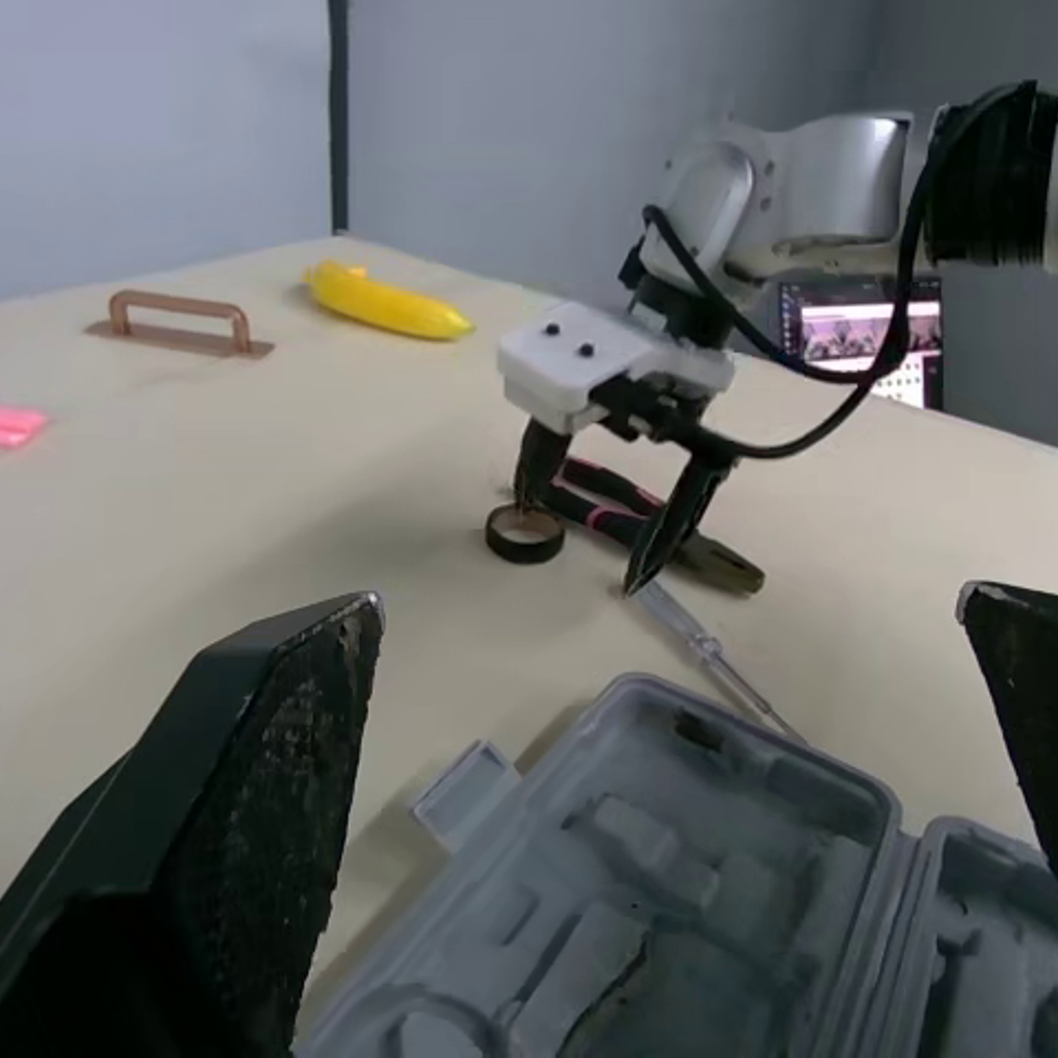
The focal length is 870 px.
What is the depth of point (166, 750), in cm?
6.4
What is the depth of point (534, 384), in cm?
34.0
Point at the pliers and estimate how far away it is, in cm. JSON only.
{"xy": [721, 563], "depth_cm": 44.9}
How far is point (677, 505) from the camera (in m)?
0.40
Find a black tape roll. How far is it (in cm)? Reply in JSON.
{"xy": [527, 538], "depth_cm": 45.8}
